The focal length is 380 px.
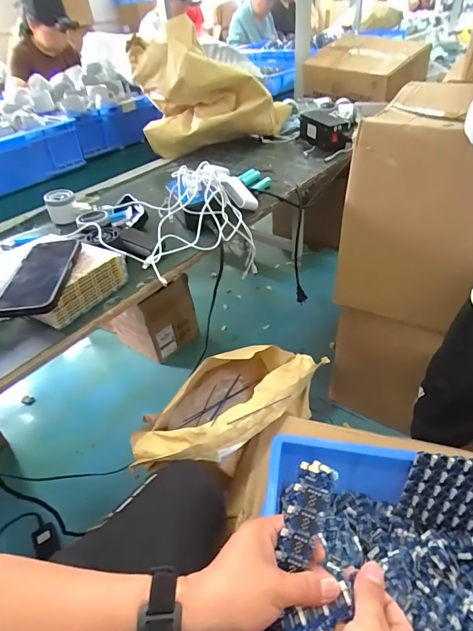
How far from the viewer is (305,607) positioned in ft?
1.100

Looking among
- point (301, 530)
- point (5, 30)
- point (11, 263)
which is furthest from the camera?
point (5, 30)

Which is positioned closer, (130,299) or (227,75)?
(130,299)

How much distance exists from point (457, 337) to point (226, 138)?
79.6 cm

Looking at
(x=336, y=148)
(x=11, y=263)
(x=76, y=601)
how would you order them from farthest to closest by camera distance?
(x=336, y=148) → (x=11, y=263) → (x=76, y=601)

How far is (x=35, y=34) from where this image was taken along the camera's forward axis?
60.15 inches

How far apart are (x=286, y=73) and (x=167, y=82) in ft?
2.439

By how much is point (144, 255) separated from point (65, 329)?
0.617 ft

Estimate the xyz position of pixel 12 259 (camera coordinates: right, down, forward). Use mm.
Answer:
(-402, -100, 678)

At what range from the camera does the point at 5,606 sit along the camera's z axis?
0.301 metres

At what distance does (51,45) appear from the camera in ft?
5.133

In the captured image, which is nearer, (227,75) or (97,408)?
(227,75)

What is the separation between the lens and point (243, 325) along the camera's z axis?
5.256 feet

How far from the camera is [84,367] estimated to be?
4.842 ft

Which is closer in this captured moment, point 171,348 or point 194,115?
point 194,115

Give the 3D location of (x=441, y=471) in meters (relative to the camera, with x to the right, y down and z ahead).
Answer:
(0.286, 0.218, 0.527)

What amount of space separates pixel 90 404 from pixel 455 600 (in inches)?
50.43

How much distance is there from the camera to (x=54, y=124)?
95.9 cm

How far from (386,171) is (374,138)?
0.241 ft

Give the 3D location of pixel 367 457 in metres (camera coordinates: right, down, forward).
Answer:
(0.195, 0.212, 0.562)

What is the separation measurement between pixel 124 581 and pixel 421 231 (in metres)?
0.837

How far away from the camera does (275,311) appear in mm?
1623

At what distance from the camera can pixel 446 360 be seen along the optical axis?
0.780m
